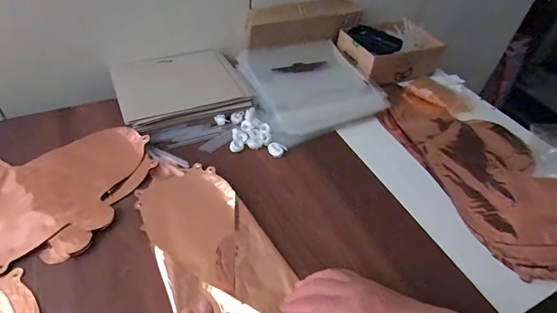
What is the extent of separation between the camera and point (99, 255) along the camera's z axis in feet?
1.314

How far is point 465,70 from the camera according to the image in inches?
36.78

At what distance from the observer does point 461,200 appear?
1.675 feet

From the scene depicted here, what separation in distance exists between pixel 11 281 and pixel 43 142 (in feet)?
0.725

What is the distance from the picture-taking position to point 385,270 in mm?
426

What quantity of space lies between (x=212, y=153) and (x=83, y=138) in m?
0.196

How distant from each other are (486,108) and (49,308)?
0.772m

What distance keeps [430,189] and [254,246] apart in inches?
11.35

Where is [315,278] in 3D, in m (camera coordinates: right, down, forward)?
(0.038, 0.127, 0.359)

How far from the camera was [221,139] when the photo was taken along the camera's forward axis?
0.548 metres

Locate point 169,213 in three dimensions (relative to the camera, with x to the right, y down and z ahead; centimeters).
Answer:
(-13.9, 7.3, 44.3)

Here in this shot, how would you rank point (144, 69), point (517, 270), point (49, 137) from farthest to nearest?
1. point (144, 69)
2. point (49, 137)
3. point (517, 270)

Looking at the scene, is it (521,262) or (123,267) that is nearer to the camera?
(123,267)

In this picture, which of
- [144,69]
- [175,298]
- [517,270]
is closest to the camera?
[175,298]

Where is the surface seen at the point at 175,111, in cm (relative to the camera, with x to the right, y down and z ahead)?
(-16.9, -7.4, 56.4)

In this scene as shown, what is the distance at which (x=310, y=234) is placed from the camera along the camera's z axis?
45.2cm

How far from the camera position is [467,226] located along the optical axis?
47.9 cm

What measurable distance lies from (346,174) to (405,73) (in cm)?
31.5

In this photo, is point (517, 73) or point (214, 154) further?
point (517, 73)

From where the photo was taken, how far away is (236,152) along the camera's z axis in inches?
21.03

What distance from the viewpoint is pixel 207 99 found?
587 mm

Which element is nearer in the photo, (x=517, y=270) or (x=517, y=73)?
(x=517, y=270)

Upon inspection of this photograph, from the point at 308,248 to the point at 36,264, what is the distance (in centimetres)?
31.3
